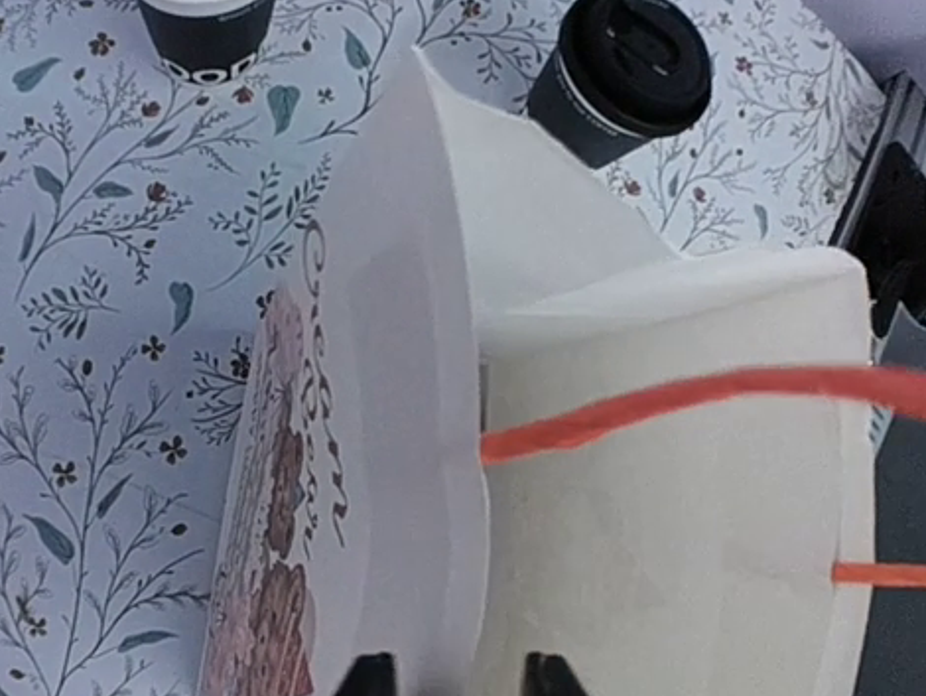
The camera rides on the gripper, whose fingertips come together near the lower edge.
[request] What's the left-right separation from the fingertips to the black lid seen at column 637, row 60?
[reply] Probably 86 millimeters to the right.
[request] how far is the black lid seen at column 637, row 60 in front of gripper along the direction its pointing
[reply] Roughly 270 millimeters.
